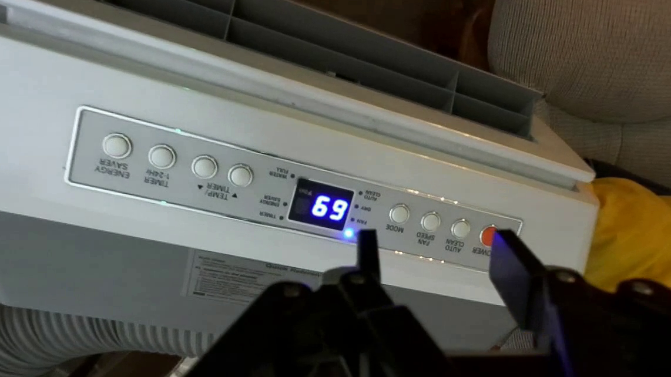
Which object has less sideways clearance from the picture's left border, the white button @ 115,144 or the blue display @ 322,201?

the white button

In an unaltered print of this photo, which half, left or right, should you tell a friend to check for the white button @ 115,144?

left

